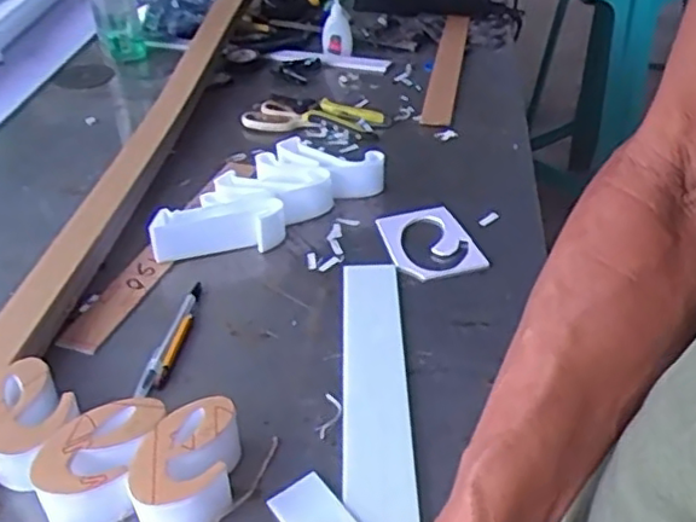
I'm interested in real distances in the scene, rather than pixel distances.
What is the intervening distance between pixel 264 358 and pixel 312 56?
2.160 ft

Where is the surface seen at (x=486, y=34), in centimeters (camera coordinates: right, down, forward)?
(23.2, -38.1, 123.9)

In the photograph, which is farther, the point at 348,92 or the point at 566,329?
the point at 348,92

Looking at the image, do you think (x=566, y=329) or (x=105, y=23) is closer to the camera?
(x=566, y=329)

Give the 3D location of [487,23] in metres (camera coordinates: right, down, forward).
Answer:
(0.241, -0.410, 1.275)

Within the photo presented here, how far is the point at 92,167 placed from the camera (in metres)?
0.87

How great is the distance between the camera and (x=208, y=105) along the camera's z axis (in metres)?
1.00

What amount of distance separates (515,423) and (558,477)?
0.098 ft

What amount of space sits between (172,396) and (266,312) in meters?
0.12

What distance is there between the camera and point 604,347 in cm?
32.6

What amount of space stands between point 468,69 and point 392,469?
2.475 ft

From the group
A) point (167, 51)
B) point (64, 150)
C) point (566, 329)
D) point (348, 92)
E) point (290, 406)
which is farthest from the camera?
point (167, 51)

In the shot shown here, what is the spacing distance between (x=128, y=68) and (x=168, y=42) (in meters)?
0.09

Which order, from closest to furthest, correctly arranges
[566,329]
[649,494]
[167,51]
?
1. [649,494]
2. [566,329]
3. [167,51]

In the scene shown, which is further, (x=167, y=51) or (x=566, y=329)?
(x=167, y=51)

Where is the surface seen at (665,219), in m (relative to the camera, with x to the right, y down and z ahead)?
(0.146, -0.019, 0.340)

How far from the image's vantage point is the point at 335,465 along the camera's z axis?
53.0cm

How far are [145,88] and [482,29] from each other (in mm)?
571

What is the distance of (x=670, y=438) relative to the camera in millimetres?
270

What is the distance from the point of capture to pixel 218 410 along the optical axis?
515 millimetres

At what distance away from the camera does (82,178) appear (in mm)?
851

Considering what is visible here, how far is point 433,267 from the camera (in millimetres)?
713

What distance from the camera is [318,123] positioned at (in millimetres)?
945
